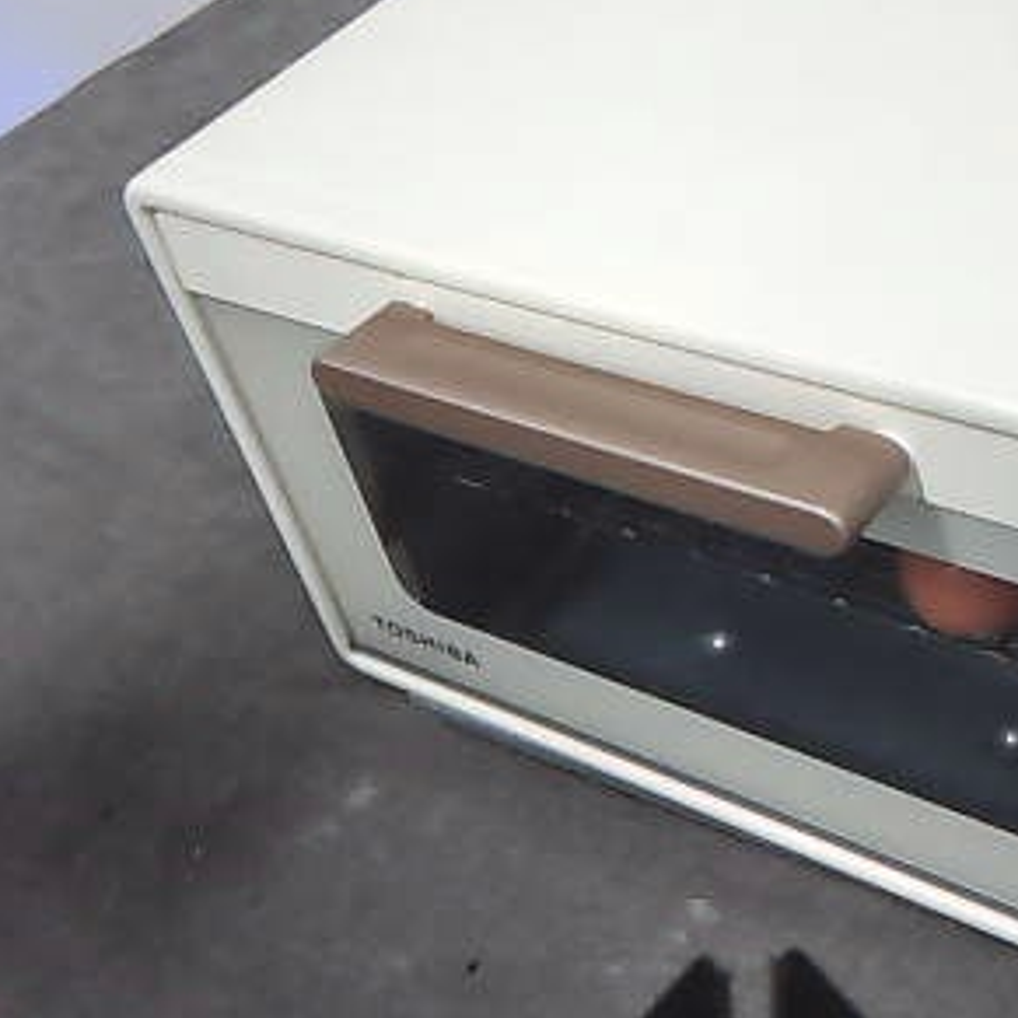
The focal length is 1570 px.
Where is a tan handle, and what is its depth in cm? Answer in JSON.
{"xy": [610, 432], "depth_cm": 32.5}
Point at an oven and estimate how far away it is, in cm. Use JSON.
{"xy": [995, 316], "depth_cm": 30.9}
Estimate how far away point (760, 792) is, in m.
0.44
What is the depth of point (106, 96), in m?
0.88
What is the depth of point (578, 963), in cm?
45.1
